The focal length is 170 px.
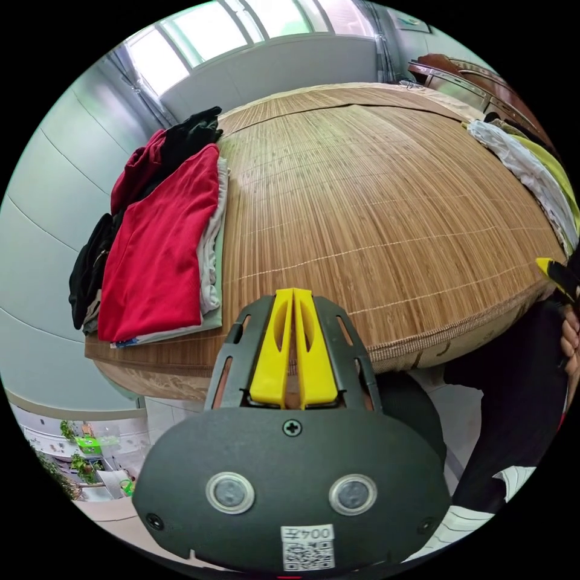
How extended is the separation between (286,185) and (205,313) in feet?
0.91

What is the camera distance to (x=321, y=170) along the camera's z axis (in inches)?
11.28

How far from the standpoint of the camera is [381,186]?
0.24 metres

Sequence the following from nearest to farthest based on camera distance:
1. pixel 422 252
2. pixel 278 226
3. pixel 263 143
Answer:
pixel 422 252 → pixel 278 226 → pixel 263 143

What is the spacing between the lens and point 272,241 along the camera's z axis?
253mm

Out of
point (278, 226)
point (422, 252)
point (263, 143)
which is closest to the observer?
point (422, 252)

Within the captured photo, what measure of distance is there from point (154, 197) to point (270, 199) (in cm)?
36.6

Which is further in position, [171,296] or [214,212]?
[214,212]

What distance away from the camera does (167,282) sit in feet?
0.72

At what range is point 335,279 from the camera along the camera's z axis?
207 millimetres

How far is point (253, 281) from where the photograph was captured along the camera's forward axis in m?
0.24

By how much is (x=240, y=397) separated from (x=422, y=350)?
19.9cm

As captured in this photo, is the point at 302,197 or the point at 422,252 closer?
the point at 422,252

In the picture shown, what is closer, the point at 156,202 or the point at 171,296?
the point at 171,296

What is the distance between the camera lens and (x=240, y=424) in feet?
0.15

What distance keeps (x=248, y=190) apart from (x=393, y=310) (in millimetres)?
354

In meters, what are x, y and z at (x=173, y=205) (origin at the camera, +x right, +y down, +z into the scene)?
(-0.279, -0.212, 0.312)

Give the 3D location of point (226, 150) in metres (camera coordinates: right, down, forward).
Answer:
(-0.241, -0.530, 0.463)

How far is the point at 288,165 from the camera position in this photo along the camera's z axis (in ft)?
1.04

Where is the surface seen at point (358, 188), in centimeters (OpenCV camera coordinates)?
(11.5, -18.6, 24.8)

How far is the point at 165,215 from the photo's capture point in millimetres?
308

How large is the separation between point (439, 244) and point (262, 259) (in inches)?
10.32

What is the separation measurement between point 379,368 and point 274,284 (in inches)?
6.74
